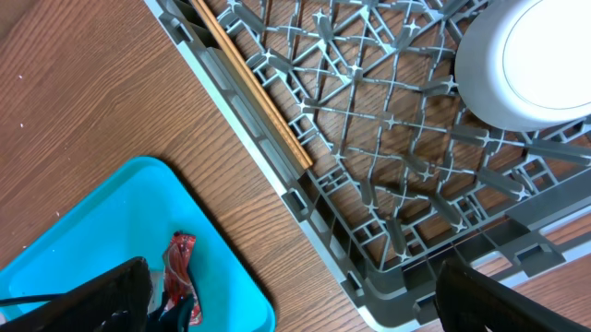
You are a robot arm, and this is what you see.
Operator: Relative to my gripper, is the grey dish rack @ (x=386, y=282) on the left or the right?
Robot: Looks like right.
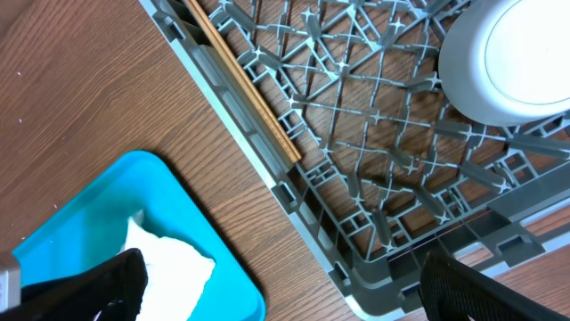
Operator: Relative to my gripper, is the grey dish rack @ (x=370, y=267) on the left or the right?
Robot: Looks like right.
